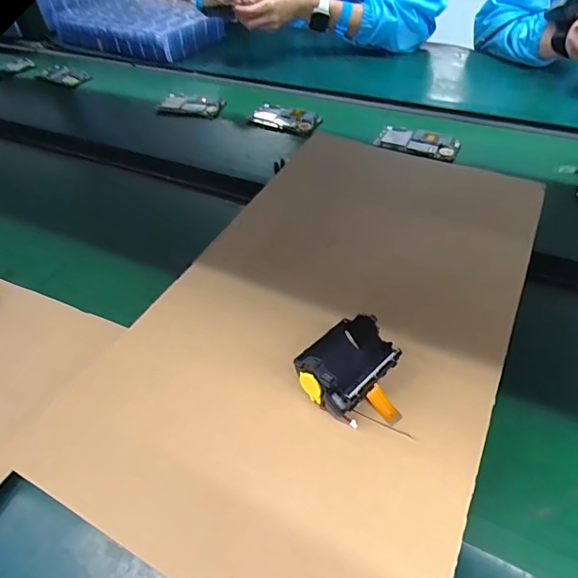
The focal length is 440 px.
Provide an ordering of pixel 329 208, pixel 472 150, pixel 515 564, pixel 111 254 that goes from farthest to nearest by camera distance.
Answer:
pixel 111 254
pixel 472 150
pixel 329 208
pixel 515 564

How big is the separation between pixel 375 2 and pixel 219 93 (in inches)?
14.25

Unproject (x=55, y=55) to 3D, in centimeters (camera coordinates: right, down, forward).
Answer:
(-46.7, -46.8, 88.9)

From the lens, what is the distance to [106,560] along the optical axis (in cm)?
32.5

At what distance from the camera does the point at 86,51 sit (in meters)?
0.910

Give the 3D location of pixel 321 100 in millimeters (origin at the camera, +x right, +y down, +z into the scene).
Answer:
(56, -320, 752)

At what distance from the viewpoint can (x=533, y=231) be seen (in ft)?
1.488

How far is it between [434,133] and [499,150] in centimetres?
9.8

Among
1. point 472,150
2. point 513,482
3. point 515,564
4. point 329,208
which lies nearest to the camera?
point 515,564

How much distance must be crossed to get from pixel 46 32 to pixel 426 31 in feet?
2.561

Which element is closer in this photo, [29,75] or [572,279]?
[572,279]

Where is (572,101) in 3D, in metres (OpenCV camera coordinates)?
(0.546, -0.362, 0.855)

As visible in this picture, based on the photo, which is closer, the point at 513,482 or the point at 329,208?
the point at 513,482

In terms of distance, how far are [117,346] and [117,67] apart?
763 millimetres

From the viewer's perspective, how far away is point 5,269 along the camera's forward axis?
1.818ft

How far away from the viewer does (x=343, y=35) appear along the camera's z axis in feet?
2.956

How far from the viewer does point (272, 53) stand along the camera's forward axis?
104.8 centimetres

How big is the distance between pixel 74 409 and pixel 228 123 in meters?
0.546

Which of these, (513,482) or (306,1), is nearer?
(513,482)

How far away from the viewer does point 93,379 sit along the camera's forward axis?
37.5 cm

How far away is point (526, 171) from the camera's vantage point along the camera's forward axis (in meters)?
0.601

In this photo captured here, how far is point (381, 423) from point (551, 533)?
143mm

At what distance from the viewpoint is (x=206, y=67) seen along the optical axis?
981 mm
